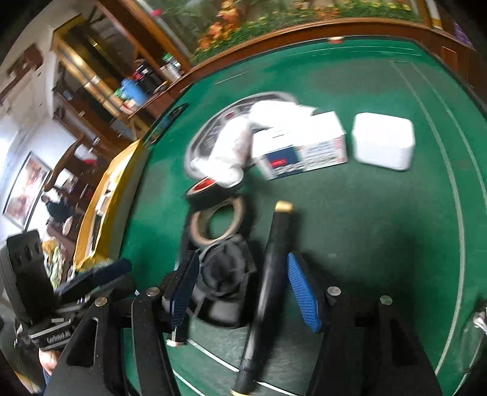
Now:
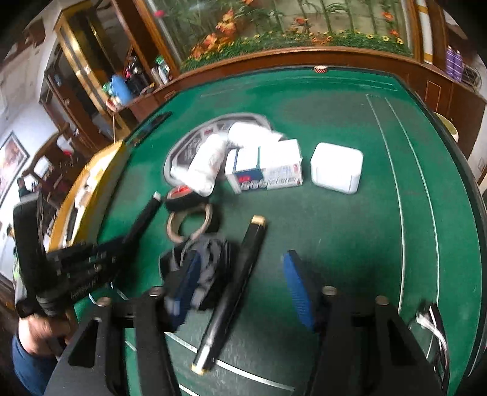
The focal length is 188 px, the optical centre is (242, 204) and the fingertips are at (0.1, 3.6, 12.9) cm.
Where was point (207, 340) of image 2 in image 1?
[245, 361]
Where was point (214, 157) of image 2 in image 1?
[238, 142]
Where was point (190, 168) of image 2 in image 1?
[211, 156]
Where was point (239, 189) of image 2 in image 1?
[272, 174]
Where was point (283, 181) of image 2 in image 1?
[324, 160]
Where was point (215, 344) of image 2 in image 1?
[254, 364]
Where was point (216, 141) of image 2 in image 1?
[238, 124]
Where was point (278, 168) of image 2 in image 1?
[317, 145]
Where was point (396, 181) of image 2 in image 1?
[445, 153]
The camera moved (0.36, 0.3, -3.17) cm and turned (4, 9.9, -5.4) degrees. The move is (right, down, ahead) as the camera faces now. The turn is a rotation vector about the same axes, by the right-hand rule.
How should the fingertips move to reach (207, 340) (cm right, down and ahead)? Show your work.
Same point in image 1: (245, 361)
Lens distortion: too large to triangulate
Estimated depth ≈ 11.5 cm
Right of the camera ≈ -2.7 cm
Down from the camera ≈ 10.4 cm
From the fingertips = (right, down, depth) − fingertips = (-2.7, 10.4, 11.5) − (0.1, 3.6, 12.9) = (-2.8, 6.8, -1.4) cm
Between the fingers? no
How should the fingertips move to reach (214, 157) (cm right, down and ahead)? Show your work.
Same point in image 1: (238, 142)
Lens distortion: small
With the camera's turn undone = (238, 142) rotated by (-4, -9.9, 5.4) degrees = (211, 154)
Shift in x = 211 − 214 = -3 px, too small to triangulate
Estimated depth ≈ 21.7 cm
Right of the camera ≈ -3.4 cm
Down from the camera ≈ -5.6 cm
From the fingertips = (right, down, depth) − fingertips = (-3.4, -5.6, 21.7) − (0.1, 3.6, 12.9) = (-3.5, -9.2, 8.8) cm
Between the fingers? no
